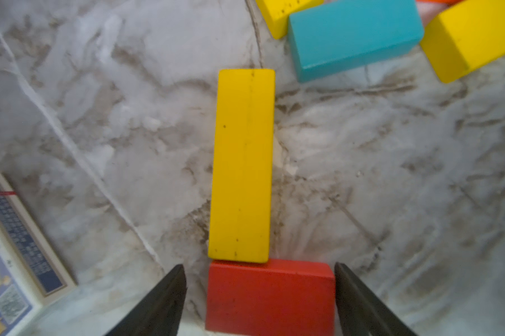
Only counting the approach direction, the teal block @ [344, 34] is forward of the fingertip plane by 49 mm.
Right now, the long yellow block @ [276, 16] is 124 mm from the gripper tips.
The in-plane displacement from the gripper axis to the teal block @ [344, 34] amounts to 40 mm to the right and 101 mm up.
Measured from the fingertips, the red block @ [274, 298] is 12 mm away.
